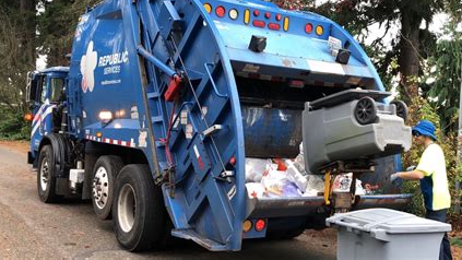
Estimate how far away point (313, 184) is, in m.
4.965
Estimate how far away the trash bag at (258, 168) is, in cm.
506.6
